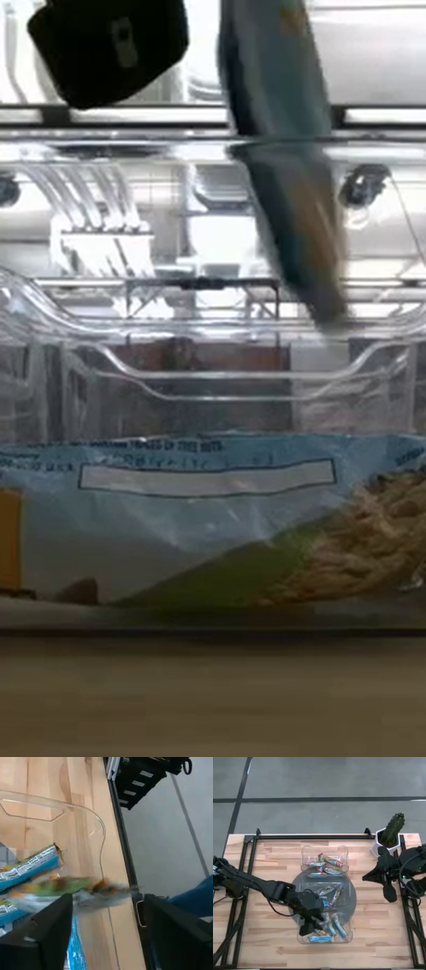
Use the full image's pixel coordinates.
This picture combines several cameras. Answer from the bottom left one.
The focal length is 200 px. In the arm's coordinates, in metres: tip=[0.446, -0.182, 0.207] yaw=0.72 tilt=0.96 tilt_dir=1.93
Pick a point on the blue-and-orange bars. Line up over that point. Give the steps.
Blue-and-orange bars: pixel (13, 871)
Spot straight below the gripper: (34, 945)
Offset right in the picture ≈ -0.046 m
Offset up in the picture ≈ 0.086 m
Picture right, in the arm's axes = (cos(yaw), sin(yaw)) = (cos(0.72), sin(0.72)) = (0.752, 0.659)
Picture up, in the arm's axes = (-sin(yaw), cos(yaw)) = (-0.659, 0.752)
Move = offset right * picture right + offset up * picture up = -0.046 * (0.752, 0.659) + 0.086 * (-0.659, 0.752) = (-0.091, 0.034) m
Goal = tip + move = (0.446, -0.182) + (-0.091, 0.034) = (0.355, -0.148) m
Length of the move = sqrt((-0.091)^2 + 0.034^2) = 0.097 m
Lined up already (within 0.02 m)? 0.097 >= 0.02, so no
